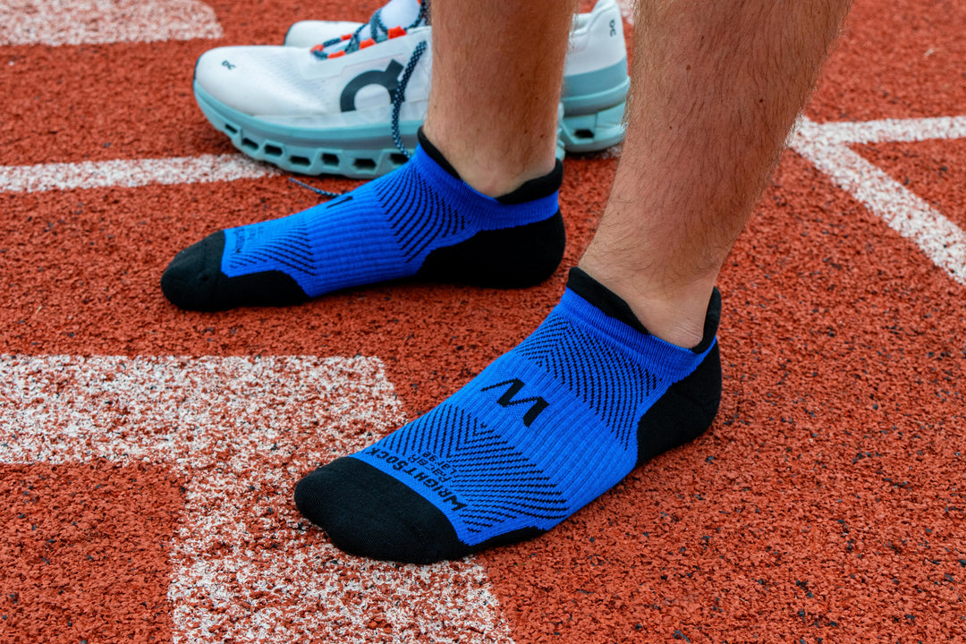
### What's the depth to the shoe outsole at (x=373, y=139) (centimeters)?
93.4

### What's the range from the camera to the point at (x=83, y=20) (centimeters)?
118.7

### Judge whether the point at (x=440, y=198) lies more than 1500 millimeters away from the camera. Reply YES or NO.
NO

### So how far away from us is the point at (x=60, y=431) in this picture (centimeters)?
69.7

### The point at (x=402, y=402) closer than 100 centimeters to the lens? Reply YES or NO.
YES

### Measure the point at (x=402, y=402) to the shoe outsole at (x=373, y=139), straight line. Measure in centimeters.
26.4

